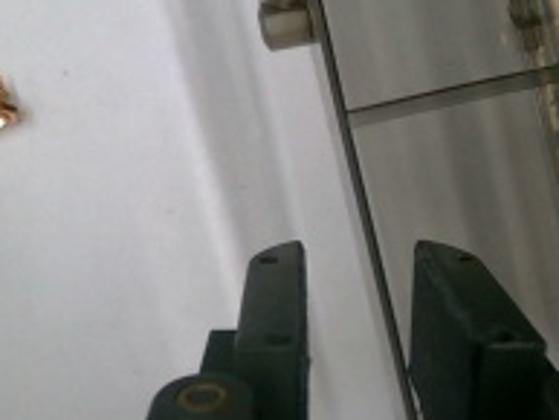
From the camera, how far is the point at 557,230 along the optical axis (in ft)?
0.618

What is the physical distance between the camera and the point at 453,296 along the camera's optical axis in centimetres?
8.4

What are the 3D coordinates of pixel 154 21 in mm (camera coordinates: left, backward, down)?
(36, -189, -55)

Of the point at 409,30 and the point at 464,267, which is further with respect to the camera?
the point at 409,30

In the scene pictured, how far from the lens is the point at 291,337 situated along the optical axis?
0.250ft

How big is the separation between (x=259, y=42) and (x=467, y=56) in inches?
2.48

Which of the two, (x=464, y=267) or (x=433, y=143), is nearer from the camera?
(x=464, y=267)

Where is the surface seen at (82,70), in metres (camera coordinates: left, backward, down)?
(0.057, -0.187, -0.040)

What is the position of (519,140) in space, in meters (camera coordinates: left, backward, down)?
(-0.073, -0.190, -0.021)

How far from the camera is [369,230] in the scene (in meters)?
0.187

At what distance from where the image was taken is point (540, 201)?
0.620 feet

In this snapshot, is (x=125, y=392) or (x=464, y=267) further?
(x=125, y=392)

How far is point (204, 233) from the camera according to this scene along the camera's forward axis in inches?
7.30

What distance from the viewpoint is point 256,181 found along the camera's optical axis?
0.613ft

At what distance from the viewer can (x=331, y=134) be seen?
189mm

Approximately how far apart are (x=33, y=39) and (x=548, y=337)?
17.6cm

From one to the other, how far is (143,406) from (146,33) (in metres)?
0.109

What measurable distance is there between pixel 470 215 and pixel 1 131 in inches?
5.49

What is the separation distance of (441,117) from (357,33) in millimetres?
36

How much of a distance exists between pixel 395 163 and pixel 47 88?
4.08 inches

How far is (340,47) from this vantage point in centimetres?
19.1
